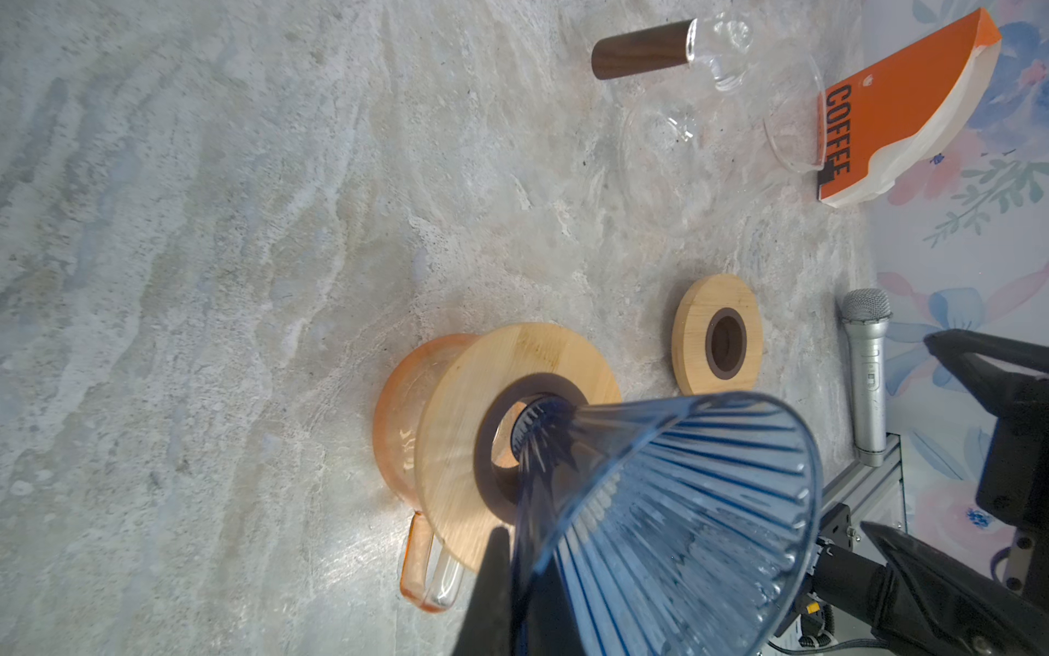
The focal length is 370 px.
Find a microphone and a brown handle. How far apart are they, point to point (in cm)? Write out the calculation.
Microphone: at (865, 306), depth ≈ 46.2 cm
Brown handle: at (653, 48), depth ≈ 22.3 cm
Difference across the image ≈ 37.9 cm
Depth difference = 46.2 − 22.3 = 23.9 cm
Total distance = √(difference across the image² + depth difference²) = √(37.9² + 23.9²) = 44.8 cm
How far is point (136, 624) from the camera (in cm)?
17.0
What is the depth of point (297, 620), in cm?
20.1
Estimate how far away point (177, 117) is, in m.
0.173
